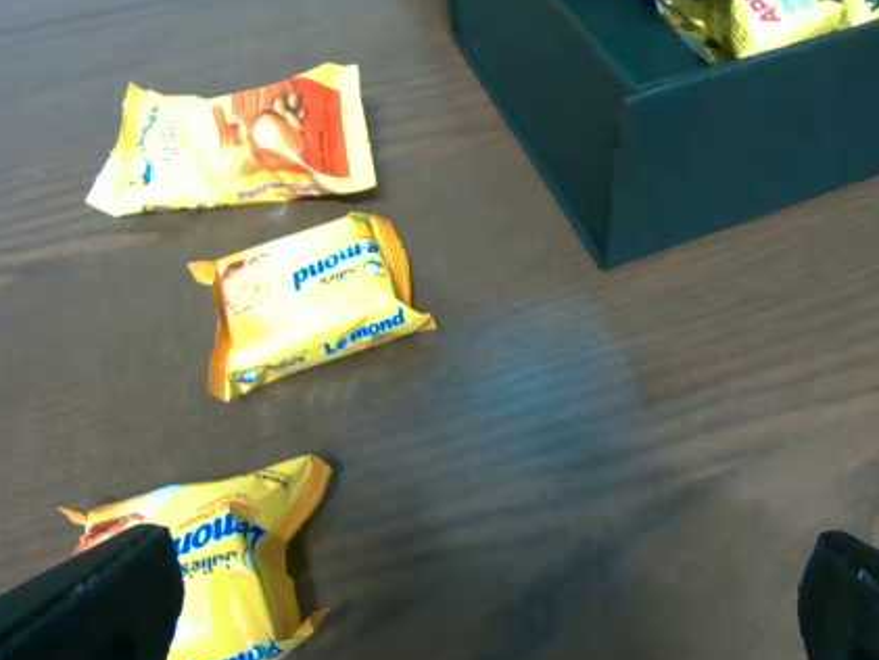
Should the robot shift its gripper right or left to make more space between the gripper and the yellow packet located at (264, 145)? right
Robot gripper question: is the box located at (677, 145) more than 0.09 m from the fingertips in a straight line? yep
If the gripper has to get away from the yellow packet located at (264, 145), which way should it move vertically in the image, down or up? down
